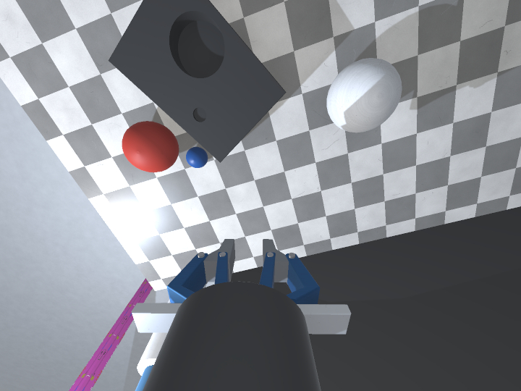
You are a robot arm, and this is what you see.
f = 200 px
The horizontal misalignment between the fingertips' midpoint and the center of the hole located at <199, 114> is 0.111 m.
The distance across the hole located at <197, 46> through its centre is 0.045 m.
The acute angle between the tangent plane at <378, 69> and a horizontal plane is 40 degrees.
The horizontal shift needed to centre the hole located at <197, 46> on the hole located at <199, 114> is 0.052 m.
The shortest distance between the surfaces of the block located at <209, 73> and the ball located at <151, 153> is 0.024 m.
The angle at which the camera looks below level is 66 degrees.
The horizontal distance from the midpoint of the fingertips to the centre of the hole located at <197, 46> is 0.158 m.
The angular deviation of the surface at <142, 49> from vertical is 90 degrees.
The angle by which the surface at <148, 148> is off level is 24 degrees.
